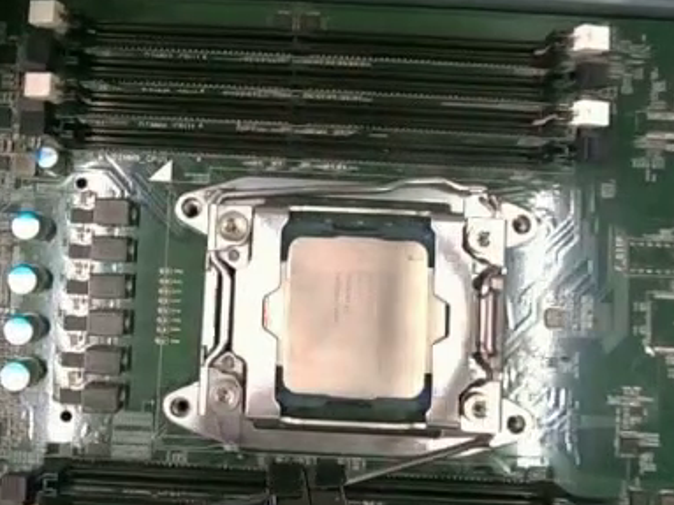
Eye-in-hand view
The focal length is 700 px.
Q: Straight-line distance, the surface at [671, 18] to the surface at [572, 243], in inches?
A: about 2.9 inches
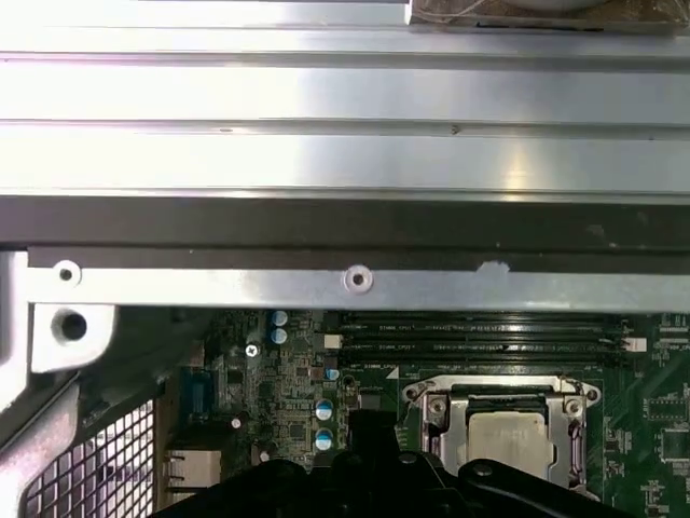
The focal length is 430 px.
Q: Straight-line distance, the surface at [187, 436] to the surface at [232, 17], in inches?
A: about 8.9 inches
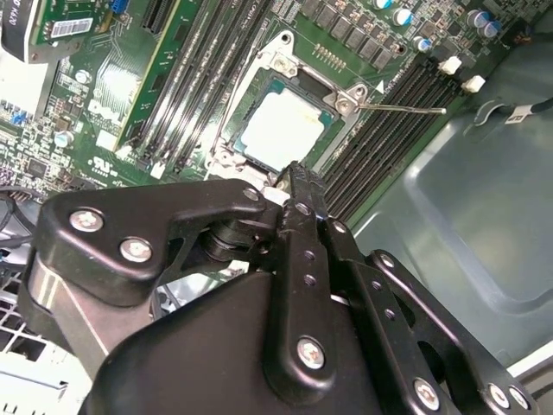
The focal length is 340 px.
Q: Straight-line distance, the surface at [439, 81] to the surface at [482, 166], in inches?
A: about 2.3 inches
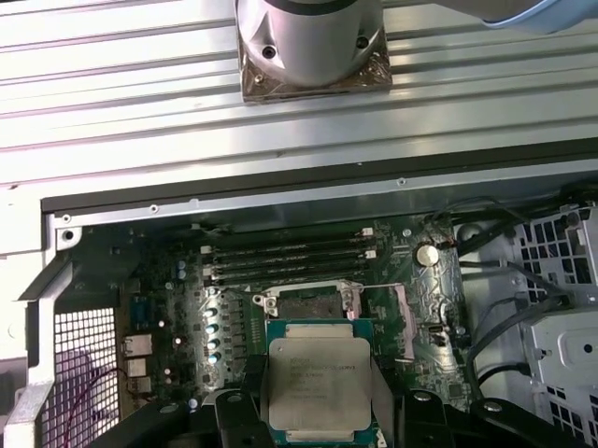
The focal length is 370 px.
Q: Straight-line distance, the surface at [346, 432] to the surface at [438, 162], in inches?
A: about 5.7 inches
